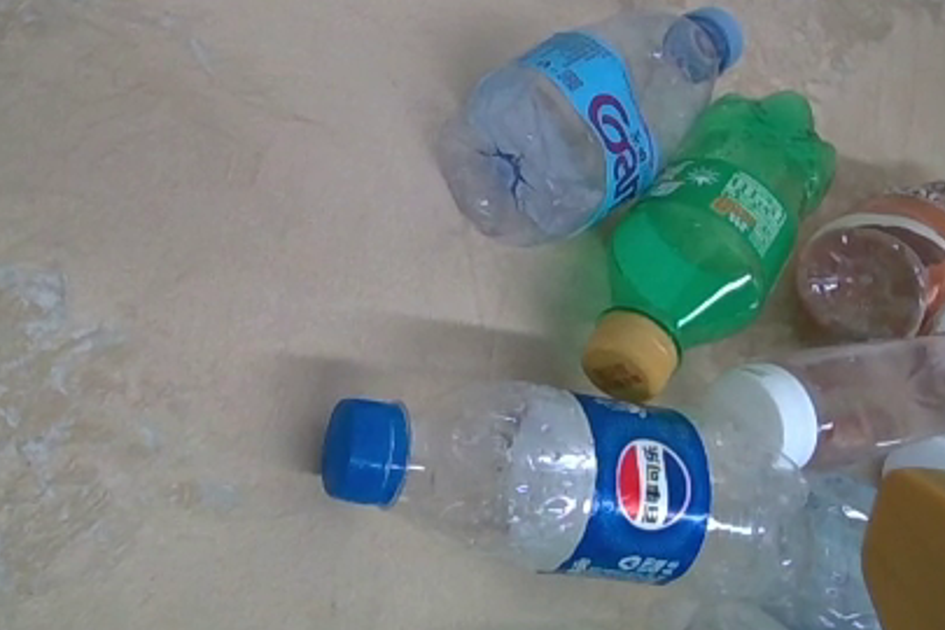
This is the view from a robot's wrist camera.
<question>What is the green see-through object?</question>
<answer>a plastic drink bottle</answer>
<question>Let me know the depth of the Pepsi bottle @ x=593, y=488.</question>
<answer>267 millimetres</answer>
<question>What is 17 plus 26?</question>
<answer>43</answer>
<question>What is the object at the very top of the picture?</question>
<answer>It is a clear, dented plastic bottle with a light blue label.</answer>
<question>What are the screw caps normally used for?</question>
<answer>sealing bottles</answer>
<question>For alignment with the Pepsi bottle @ x=593, y=488, is a rightward move of the end effector required? Return a boolean.</question>
<answer>true</answer>
